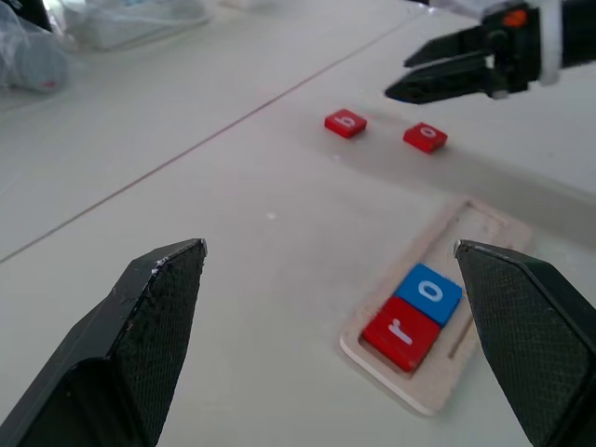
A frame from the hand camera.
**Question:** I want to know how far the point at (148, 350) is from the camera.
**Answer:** 67 mm.

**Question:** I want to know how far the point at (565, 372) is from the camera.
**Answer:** 61 mm.

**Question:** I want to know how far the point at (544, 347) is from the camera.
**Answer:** 67 mm.

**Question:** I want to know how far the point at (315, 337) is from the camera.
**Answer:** 200 mm.

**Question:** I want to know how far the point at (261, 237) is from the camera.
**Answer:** 246 mm.

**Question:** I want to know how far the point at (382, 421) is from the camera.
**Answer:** 173 mm.

